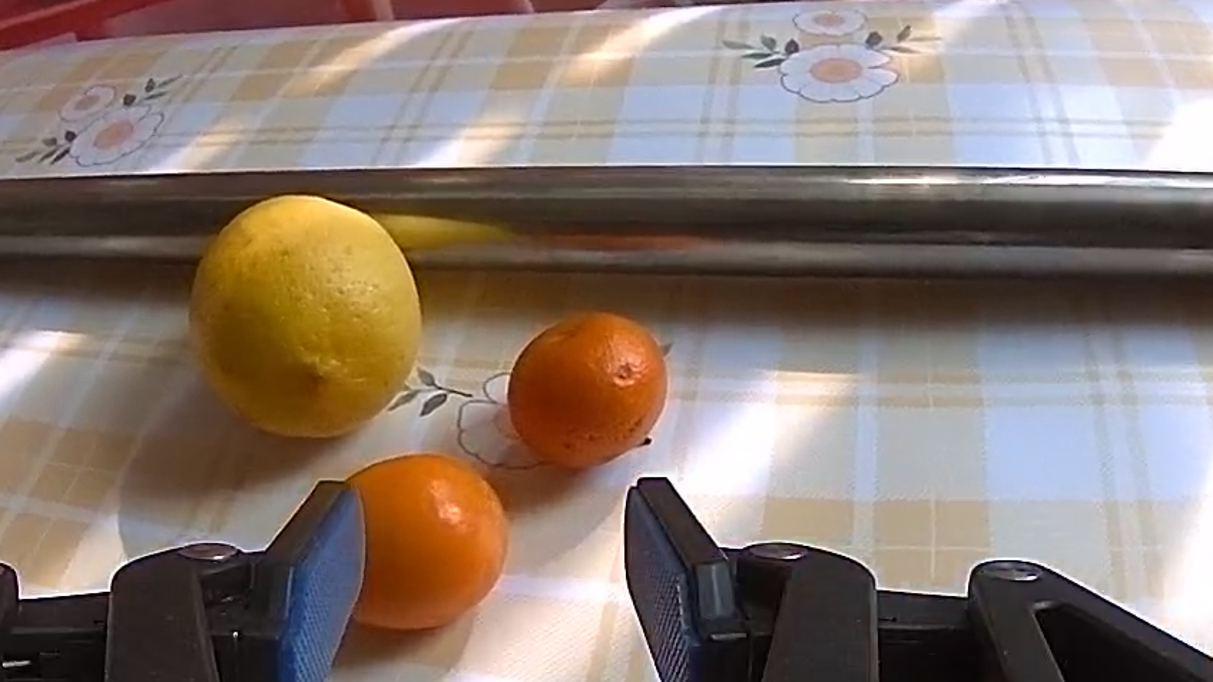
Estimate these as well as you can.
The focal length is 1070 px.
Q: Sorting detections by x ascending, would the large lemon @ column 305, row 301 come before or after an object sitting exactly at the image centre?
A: before
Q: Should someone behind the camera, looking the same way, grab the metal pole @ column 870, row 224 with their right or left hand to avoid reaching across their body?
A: right
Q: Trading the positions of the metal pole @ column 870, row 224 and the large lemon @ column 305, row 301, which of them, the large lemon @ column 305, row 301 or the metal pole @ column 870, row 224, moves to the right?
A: the large lemon
